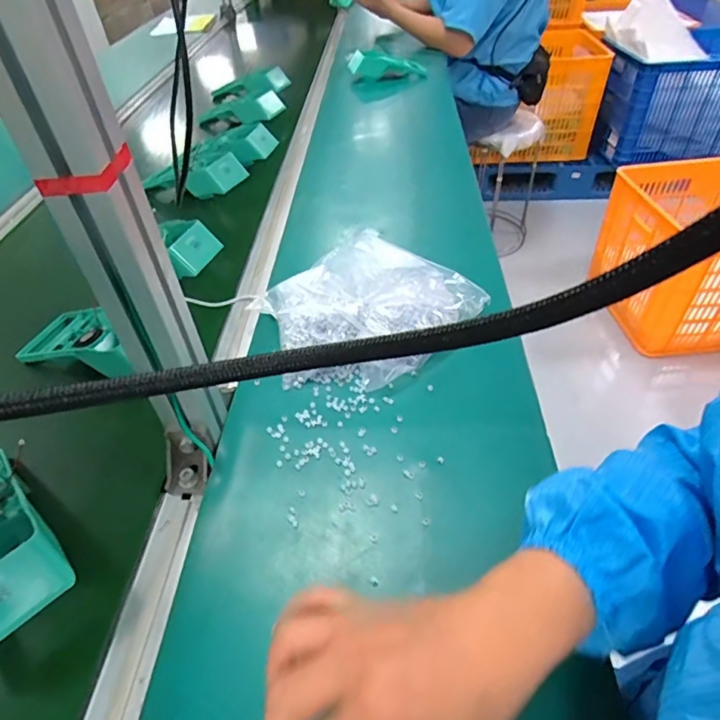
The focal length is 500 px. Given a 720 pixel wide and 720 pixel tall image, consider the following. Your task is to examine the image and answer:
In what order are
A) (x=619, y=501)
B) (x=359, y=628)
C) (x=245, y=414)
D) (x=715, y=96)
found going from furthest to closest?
(x=715, y=96), (x=245, y=414), (x=619, y=501), (x=359, y=628)

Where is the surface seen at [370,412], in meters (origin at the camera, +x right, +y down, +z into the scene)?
(0.011, 0.051, 0.481)

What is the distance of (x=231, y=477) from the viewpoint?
0.431 m

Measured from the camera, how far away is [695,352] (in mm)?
1527

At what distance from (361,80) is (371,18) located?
563mm

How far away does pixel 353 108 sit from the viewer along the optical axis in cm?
120.8

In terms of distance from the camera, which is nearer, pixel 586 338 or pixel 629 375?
pixel 629 375

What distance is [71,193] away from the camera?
0.924ft

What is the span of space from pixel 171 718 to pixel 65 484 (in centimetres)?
24.4

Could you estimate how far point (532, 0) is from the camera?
4.647ft

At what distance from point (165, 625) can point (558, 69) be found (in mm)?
2343

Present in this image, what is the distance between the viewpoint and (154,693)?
1.089 feet

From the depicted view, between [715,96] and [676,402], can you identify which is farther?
[715,96]

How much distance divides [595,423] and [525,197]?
4.395 ft

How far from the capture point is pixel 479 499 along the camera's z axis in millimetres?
409

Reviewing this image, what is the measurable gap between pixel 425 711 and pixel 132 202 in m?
0.318

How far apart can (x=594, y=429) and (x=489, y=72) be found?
3.687ft

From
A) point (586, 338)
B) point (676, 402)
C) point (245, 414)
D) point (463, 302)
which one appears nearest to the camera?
point (245, 414)

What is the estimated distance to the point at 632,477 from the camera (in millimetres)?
309

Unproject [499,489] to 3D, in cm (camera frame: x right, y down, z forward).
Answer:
(11.6, 10.7, 41.3)

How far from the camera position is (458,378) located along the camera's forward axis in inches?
19.85

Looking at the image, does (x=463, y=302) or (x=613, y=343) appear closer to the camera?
(x=463, y=302)

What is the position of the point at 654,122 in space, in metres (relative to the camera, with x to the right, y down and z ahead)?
(1.205, -0.971, 2.036)
